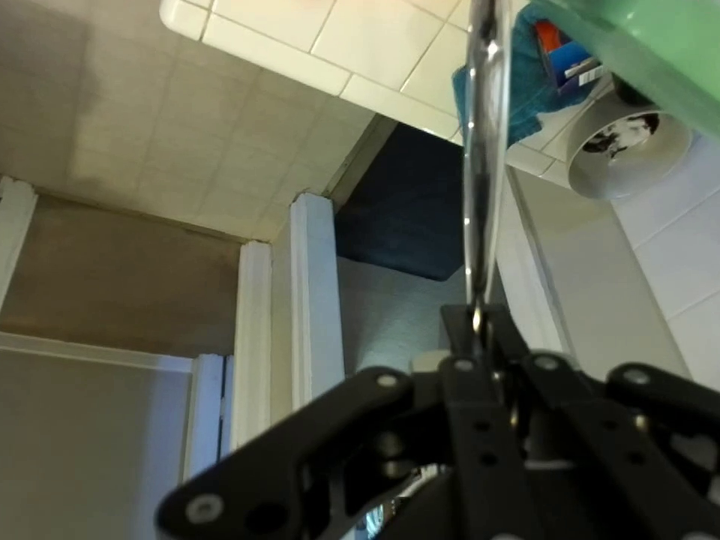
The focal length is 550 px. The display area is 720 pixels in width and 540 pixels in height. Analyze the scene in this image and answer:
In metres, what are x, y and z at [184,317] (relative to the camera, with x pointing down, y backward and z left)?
(0.247, -2.871, 0.902)

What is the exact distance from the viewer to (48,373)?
2.796 m

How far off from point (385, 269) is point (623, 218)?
1824 millimetres

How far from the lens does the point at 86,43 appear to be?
1.617 m

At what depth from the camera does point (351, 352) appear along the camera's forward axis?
3.246m

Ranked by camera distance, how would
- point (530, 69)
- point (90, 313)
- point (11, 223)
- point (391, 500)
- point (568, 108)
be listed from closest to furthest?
1. point (391, 500)
2. point (530, 69)
3. point (568, 108)
4. point (11, 223)
5. point (90, 313)

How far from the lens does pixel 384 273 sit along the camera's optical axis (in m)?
2.645

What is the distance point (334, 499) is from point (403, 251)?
244.7 centimetres

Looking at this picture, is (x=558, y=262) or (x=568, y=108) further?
(x=558, y=262)

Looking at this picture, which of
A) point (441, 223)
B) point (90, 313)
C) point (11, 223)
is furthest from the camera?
point (90, 313)

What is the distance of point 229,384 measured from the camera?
3219 millimetres

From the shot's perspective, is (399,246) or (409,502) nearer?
(409,502)

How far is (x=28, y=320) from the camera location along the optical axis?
8.970 feet

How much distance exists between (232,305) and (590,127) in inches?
93.14

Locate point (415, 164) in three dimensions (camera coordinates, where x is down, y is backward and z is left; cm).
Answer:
(-39.9, -207.4, -21.2)

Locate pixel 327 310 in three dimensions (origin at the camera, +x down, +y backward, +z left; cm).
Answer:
(14.7, -197.1, 11.6)

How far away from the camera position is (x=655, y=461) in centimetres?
8.6

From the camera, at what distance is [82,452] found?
2.667 metres

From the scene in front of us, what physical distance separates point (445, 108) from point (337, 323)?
1.353 meters

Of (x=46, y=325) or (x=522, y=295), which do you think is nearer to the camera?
(x=522, y=295)

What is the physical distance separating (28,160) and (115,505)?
1.629m

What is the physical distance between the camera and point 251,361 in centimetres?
216.6

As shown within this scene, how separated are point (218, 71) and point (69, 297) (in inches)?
57.82
